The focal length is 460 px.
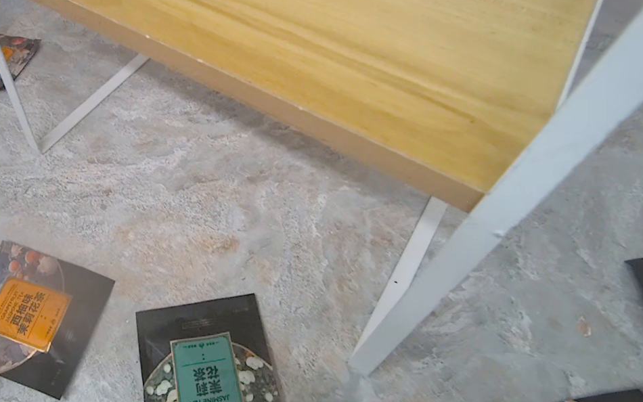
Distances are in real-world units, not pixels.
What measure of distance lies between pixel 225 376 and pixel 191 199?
12.6 cm

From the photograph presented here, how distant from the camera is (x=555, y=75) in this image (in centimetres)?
20.5

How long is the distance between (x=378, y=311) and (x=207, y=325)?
10.9 cm

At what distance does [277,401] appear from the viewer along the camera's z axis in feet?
0.89

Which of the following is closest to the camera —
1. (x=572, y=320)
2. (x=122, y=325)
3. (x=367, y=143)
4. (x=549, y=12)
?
(x=367, y=143)

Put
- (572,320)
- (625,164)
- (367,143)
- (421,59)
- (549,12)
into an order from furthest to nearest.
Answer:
(625,164) → (572,320) → (549,12) → (421,59) → (367,143)

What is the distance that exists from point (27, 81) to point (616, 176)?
0.50 meters

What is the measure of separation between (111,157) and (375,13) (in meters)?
0.24

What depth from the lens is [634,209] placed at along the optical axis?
40.7 centimetres

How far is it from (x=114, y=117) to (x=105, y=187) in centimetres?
7.5

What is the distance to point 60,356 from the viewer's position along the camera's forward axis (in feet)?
0.84

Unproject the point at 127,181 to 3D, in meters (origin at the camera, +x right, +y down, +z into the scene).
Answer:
(-0.153, -0.014, 0.338)

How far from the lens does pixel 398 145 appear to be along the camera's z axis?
0.17 meters

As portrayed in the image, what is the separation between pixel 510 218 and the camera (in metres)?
0.16

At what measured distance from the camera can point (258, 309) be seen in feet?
0.99

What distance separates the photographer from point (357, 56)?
0.648 feet

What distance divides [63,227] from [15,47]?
0.23 meters

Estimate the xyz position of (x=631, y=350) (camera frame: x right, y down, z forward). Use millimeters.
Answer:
(172, 81, 343)

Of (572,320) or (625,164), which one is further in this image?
(625,164)

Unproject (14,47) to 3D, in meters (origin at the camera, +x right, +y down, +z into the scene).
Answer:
(-0.315, -0.151, 0.402)

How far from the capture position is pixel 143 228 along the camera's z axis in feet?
1.04

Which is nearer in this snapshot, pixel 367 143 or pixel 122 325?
pixel 367 143

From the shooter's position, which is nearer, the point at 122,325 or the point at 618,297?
the point at 122,325
